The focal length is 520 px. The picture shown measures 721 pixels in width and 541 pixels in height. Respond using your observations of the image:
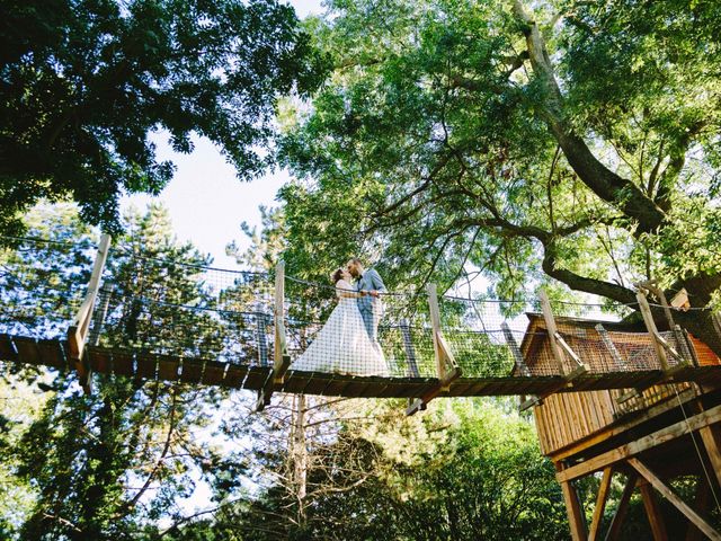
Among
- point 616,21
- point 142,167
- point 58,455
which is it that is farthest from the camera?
point 58,455

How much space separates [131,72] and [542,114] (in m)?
5.80

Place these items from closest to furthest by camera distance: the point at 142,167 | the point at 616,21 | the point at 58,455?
the point at 616,21
the point at 142,167
the point at 58,455

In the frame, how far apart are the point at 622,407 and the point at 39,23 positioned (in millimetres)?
9433

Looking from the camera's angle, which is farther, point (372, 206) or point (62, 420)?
point (62, 420)

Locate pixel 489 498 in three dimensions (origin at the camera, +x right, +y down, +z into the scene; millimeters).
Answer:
(2922, 5168, 11812)

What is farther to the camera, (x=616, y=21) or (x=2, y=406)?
(x=2, y=406)

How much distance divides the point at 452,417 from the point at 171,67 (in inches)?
411

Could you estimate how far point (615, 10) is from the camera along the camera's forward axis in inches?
251

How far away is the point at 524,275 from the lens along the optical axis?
11.4m

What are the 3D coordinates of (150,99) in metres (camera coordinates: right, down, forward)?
(-2.92, -2.37, 7.25)

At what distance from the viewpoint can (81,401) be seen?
1130 cm

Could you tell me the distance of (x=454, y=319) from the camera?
8898mm

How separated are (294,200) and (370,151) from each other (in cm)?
152

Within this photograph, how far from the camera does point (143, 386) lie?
12.0m

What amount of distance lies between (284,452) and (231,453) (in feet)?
4.42

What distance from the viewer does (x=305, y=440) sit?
10.6m

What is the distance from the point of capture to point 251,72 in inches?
306

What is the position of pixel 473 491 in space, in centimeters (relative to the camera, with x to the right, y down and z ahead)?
(255, 498, 1174)

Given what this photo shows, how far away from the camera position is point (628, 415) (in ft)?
27.3

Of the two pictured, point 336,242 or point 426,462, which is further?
point 426,462

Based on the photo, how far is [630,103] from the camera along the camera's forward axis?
7184 millimetres

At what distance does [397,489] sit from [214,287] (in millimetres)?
7314
